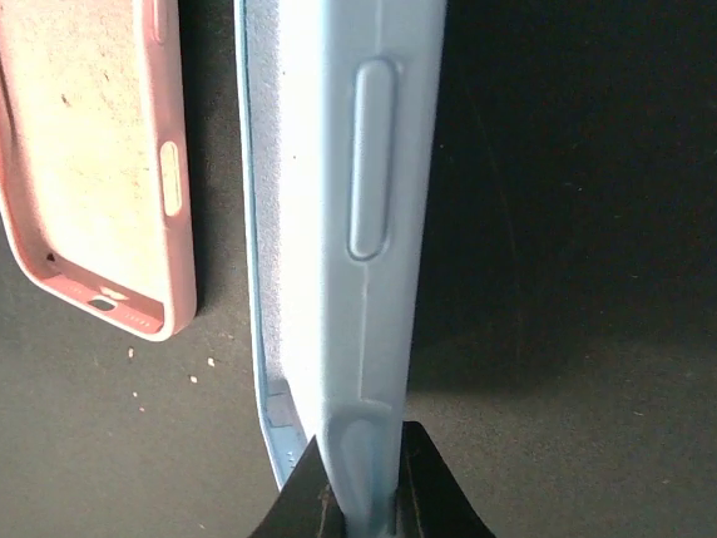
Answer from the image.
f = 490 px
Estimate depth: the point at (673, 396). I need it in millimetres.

97 millimetres.

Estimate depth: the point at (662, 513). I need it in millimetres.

108 millimetres.

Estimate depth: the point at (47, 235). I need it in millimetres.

168 millimetres.

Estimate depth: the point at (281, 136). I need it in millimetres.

108 millimetres.

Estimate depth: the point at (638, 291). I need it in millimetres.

93 millimetres.

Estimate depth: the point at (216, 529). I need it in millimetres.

204 millimetres.

